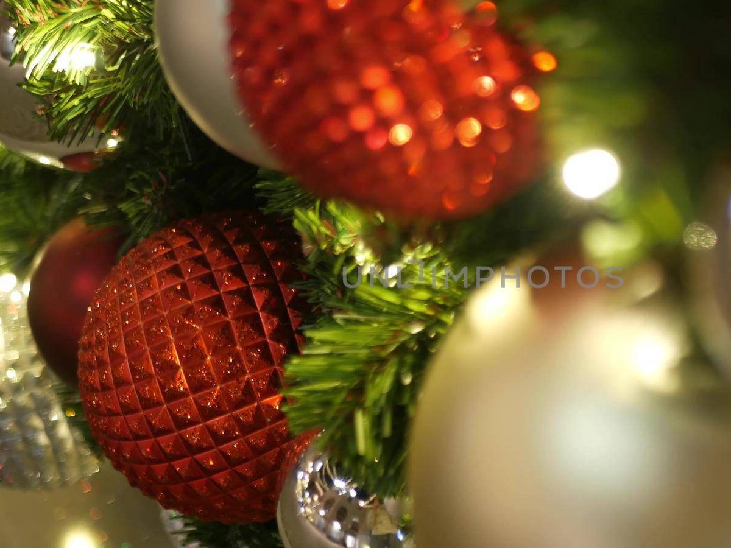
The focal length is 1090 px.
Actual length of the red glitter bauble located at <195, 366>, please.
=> Around 3.1 in, longest side.
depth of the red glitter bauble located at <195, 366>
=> 11.1 in or so.
